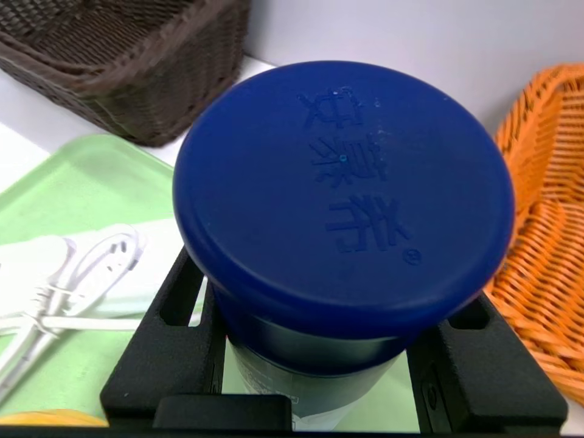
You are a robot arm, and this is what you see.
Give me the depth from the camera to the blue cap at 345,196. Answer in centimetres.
6.1cm
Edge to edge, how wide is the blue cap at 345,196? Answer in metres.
0.053m
